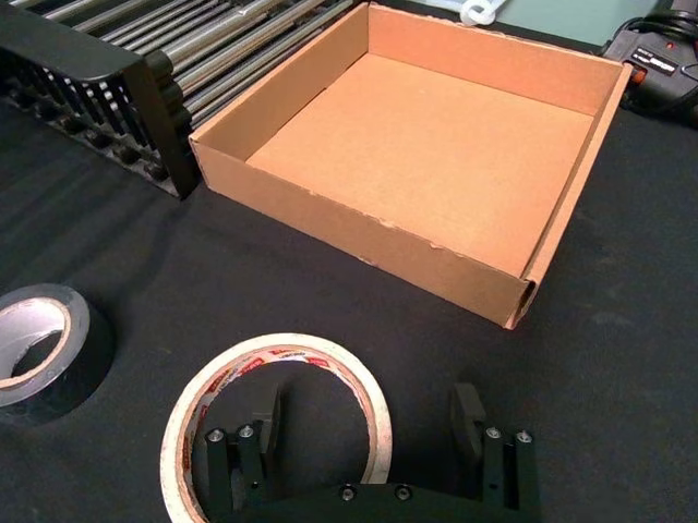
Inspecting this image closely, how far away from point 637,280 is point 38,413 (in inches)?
11.30

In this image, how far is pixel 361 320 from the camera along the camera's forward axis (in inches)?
8.32

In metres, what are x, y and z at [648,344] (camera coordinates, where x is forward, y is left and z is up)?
(0.197, -0.138, -0.036)

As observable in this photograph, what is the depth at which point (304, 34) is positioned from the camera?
302mm

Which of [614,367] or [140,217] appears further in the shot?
[140,217]

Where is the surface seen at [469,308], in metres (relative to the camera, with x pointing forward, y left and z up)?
(0.211, -0.058, -0.020)

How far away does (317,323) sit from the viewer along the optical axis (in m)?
0.21

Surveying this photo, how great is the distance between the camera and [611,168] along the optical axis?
0.27 meters

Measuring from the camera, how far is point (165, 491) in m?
0.16

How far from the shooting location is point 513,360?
0.642ft

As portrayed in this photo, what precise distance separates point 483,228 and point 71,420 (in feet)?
0.74

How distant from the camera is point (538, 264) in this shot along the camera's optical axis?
6.96 inches

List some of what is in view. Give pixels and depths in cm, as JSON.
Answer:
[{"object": "grey roll", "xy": [75, 351], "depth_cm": 18.2}, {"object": "white tape", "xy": [326, 357], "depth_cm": 19.6}, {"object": "brown box", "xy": [359, 233], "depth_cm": 21.6}]

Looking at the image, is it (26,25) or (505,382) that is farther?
(26,25)

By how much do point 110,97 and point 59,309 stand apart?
12.9 centimetres

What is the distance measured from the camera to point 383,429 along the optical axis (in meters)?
0.17

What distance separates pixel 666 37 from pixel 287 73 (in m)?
0.25

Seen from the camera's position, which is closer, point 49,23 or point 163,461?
point 163,461
